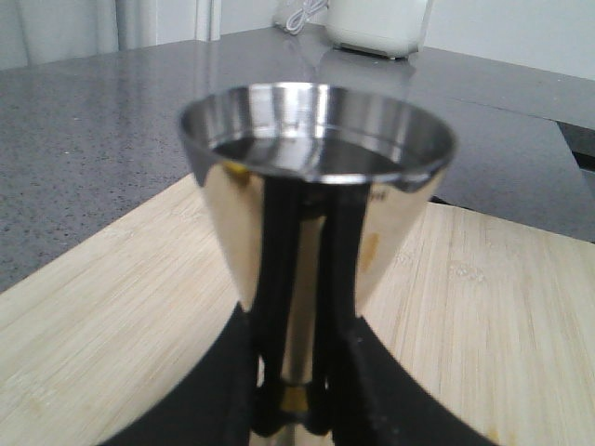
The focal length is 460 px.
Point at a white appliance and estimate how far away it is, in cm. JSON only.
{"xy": [387, 28], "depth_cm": 93.2}
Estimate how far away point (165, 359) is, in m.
0.17
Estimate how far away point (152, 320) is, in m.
0.19
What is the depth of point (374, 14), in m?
0.93
